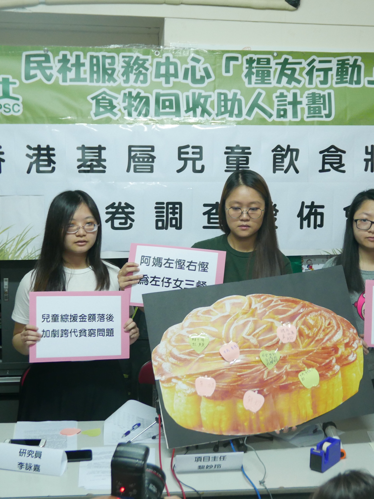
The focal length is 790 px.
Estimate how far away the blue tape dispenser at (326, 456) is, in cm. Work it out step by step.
Endpoints: (309, 465), (340, 443)
True size ~ 12.1 cm
Size in pixels = sqrt((340 - 309)**2 + (465 - 443)**2) = 38 px
Depth = focal length * true size / size in pixels = 790 * 12.1 / 38 = 251.6 cm
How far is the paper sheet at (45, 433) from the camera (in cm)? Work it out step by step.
Endpoints: (12, 437), (76, 437)
True size ~ 22.0 cm
Size in pixels = 76 - 12 = 64 px
Depth = focal length * true size / size in pixels = 790 * 22.0 / 64 = 271.6 cm
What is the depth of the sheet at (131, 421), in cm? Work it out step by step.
Endpoints: (103, 429), (158, 429)
True size ~ 19.2 cm
Size in pixels = 158 - 103 = 55 px
Depth = focal length * true size / size in pixels = 790 * 19.2 / 55 = 275.8 cm
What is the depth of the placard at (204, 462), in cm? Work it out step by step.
Endpoints: (174, 464), (242, 460)
True size ~ 21.5 cm
Size in pixels = sqrt((242 - 174)**2 + (464 - 460)**2) = 68 px
Depth = focal length * true size / size in pixels = 790 * 21.5 / 68 = 249.8 cm
